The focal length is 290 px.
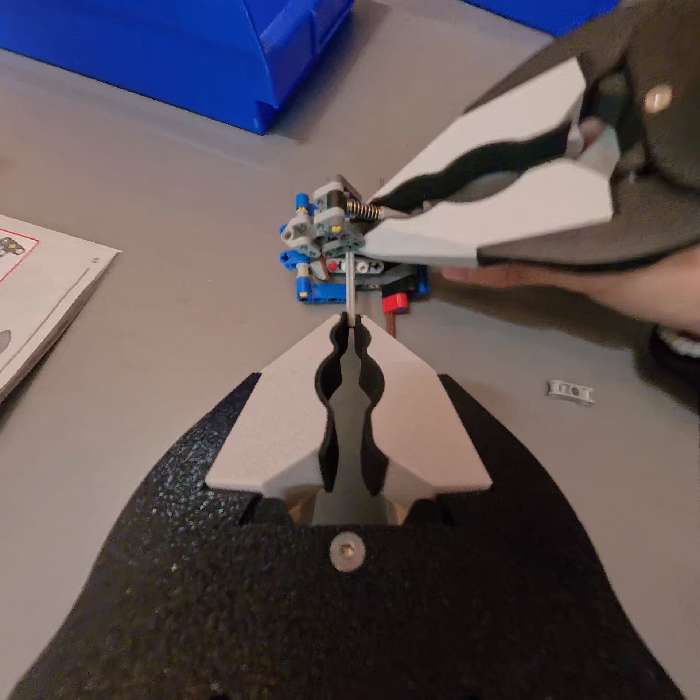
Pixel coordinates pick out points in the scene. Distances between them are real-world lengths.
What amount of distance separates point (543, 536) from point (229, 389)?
0.455 feet

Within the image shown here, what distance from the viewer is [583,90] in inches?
4.10

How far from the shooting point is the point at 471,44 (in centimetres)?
26.8

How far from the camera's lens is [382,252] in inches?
5.50

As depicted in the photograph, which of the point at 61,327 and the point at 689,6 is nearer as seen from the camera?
the point at 689,6

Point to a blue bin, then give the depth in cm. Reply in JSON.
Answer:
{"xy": [170, 57], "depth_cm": 18.2}

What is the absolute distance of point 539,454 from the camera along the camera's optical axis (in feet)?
0.495

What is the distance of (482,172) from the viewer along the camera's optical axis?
131 mm

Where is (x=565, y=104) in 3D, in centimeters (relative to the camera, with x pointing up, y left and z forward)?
(8.8, -7.8, 10.6)

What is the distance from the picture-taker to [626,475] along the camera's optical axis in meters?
0.150

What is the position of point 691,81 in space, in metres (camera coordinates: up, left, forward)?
(0.079, -0.101, 0.087)

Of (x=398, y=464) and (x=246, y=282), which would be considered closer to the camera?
(x=398, y=464)

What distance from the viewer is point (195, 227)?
0.184 m

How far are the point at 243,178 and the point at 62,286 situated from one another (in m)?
0.124

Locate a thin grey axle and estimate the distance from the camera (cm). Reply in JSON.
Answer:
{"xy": [351, 288], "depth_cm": 14.5}

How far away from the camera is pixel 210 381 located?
0.153 meters

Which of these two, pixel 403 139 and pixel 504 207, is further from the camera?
pixel 403 139

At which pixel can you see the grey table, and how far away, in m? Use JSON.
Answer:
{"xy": [170, 303], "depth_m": 0.166}

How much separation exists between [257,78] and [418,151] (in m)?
0.116

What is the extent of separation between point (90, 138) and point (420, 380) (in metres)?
0.277
